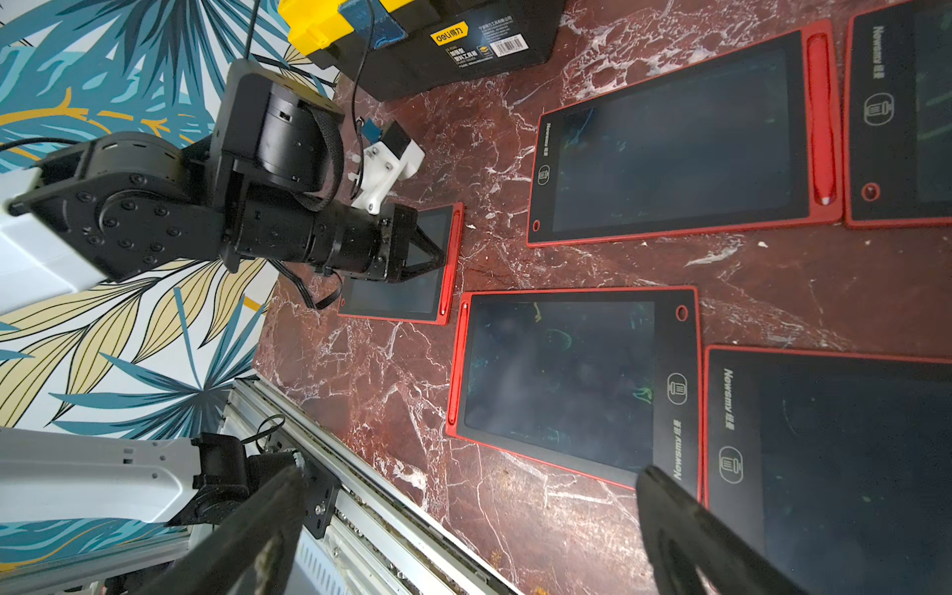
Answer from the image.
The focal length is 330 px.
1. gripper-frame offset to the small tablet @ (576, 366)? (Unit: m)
Right 0.092 metres; down 0.094 metres; forward 0.171 metres
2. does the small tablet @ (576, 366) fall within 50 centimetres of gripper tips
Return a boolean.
True
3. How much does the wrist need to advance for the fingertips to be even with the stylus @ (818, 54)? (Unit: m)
0.223 metres
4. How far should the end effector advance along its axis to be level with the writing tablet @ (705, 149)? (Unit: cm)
22.6 centimetres
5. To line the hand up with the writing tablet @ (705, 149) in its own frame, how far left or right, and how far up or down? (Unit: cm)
Right 18.8 centimetres; up 6.4 centimetres
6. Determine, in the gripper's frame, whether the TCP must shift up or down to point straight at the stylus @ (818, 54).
Up
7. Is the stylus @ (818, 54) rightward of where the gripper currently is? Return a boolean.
True
